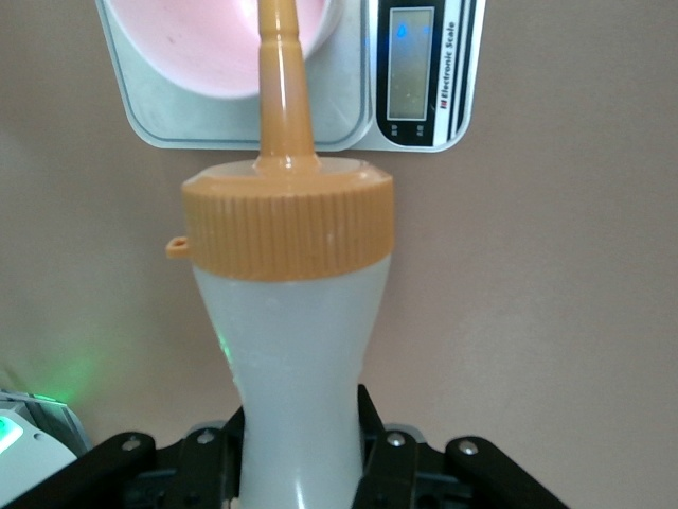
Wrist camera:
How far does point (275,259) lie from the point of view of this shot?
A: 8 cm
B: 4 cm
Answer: A
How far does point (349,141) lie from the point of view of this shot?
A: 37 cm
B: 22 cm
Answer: B
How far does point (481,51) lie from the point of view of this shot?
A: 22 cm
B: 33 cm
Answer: A
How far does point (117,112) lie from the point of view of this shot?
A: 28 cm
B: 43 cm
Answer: A
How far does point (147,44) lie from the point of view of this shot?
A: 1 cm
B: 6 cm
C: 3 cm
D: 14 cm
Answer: D
